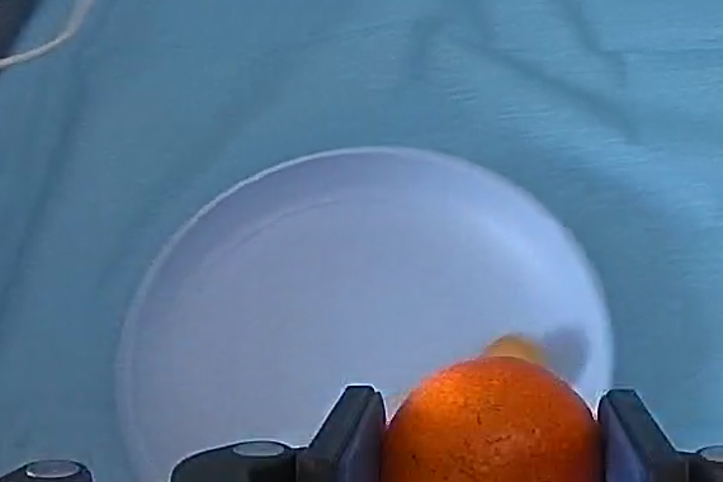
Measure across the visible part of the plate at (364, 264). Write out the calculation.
Physical size ≈ 19.9 cm
Edges: (122, 340), (585, 255)
Apparent size = sqrt((585 - 122)^2 + (340 - 255)^2) = 471 px
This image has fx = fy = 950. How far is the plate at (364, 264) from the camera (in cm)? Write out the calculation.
Depth = focal length * physical size / apparent size = 950 * 19.9 / 471 = 40.1 cm
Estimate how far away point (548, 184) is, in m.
0.446
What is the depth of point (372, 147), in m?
0.456
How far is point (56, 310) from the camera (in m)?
0.405
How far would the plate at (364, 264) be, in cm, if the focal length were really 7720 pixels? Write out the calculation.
Depth = focal length * physical size / apparent size = 7720 * 19.9 / 471 = 326.2 cm
